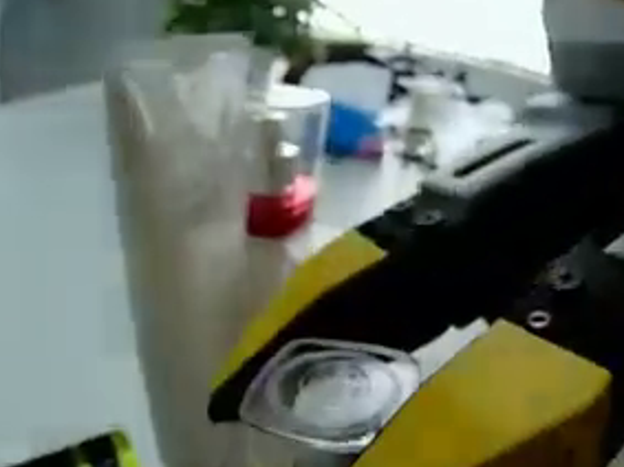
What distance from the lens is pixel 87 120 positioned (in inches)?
31.43

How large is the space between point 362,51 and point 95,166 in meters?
0.814

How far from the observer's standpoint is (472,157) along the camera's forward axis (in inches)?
4.63

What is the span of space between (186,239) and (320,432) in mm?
62

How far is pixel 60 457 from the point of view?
0.189 metres

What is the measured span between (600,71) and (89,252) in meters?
0.382

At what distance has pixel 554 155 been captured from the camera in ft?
0.340

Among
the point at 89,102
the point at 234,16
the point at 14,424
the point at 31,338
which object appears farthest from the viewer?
the point at 89,102

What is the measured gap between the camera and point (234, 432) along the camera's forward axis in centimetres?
16.0

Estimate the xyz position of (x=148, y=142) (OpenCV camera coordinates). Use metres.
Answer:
(-0.037, -0.021, 0.100)

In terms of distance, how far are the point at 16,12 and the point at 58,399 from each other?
3.180m

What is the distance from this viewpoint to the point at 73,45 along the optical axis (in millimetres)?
2455

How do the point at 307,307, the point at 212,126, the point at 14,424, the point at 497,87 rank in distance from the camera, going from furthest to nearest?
the point at 497,87
the point at 14,424
the point at 212,126
the point at 307,307

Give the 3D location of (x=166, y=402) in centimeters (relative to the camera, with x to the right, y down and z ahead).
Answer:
(-4.8, 5.4, 14.1)

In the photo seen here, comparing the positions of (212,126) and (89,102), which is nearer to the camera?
(212,126)

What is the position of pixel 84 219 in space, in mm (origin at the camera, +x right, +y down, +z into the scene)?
(-224, -20, 427)

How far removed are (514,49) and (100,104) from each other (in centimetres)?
176.4

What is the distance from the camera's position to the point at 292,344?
0.302 ft

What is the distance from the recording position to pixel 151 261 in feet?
0.369

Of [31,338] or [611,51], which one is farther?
[31,338]

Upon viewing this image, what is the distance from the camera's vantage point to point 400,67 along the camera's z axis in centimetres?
136.0

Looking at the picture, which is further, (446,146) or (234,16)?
(234,16)

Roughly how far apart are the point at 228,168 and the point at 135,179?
0.117ft
